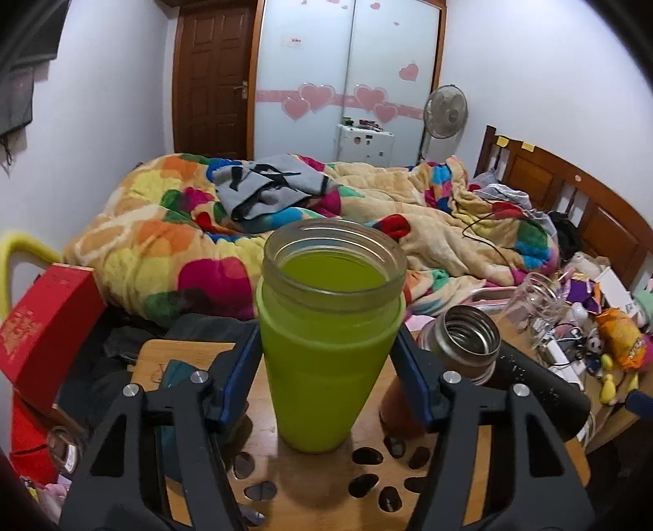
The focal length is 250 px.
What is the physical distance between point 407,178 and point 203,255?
815mm

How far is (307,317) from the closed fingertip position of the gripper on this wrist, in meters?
0.056

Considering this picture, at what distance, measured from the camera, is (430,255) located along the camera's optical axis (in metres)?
0.548

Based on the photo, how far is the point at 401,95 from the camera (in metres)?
1.691

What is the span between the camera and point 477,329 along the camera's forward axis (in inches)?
5.23

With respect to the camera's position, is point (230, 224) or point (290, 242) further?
point (230, 224)

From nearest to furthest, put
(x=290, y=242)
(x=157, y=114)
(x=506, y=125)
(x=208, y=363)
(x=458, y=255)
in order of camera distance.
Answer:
(x=290, y=242) < (x=208, y=363) < (x=458, y=255) < (x=506, y=125) < (x=157, y=114)

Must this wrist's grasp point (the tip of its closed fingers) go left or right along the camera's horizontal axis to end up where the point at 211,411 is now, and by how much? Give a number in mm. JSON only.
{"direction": "left", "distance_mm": 37}

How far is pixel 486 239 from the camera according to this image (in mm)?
663

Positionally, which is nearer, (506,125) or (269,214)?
(269,214)

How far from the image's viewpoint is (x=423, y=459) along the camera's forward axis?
0.524ft

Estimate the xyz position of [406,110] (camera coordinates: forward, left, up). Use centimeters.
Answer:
(177.6, -67.7, 131.4)

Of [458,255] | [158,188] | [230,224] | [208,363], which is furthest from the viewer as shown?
[158,188]

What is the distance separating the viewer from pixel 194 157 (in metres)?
0.803

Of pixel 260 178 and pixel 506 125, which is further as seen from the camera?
pixel 506 125

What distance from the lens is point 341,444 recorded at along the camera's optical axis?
17.5 centimetres

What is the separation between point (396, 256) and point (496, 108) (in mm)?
1799

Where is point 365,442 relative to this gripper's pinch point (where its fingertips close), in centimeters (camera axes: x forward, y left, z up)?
(4.7, -3.3, -12.1)

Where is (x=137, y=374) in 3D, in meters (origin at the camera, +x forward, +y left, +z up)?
(0.192, 0.204, -0.118)

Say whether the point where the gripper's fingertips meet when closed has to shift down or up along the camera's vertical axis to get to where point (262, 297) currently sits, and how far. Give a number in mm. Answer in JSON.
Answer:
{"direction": "up", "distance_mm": 22}

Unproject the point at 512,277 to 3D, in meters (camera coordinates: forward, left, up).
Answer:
(0.578, -0.536, -0.040)

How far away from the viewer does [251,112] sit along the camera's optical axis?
1.596 m

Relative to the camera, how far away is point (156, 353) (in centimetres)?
22.1

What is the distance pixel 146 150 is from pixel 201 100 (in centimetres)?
75.8

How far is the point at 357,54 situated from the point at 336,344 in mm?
2165

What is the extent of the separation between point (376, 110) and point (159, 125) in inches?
80.98

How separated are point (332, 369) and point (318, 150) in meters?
2.069
